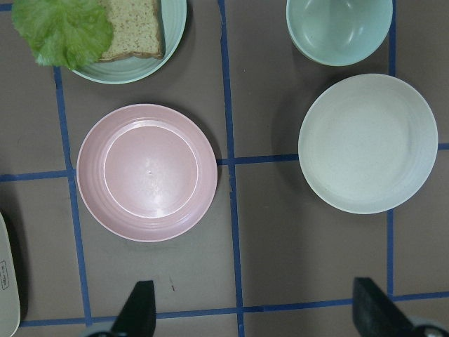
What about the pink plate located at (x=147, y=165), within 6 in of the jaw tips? no
